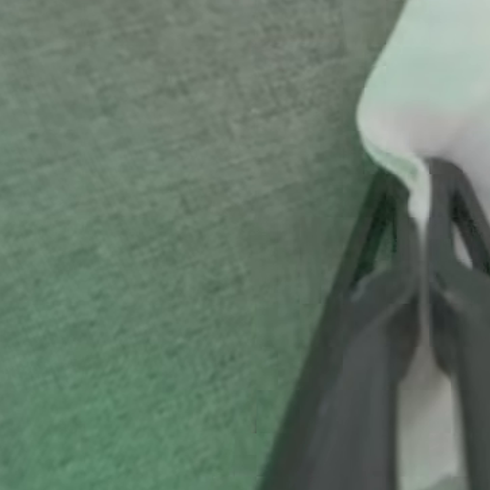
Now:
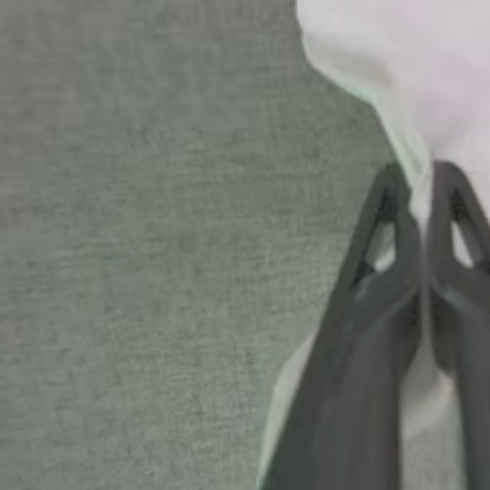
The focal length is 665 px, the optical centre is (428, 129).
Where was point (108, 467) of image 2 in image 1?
out of view
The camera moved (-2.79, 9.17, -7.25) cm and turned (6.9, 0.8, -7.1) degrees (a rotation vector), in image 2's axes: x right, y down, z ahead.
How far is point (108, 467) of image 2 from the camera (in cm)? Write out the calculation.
Match in image 1: out of view, so can't triangulate
Depth ≈ 15.9 cm
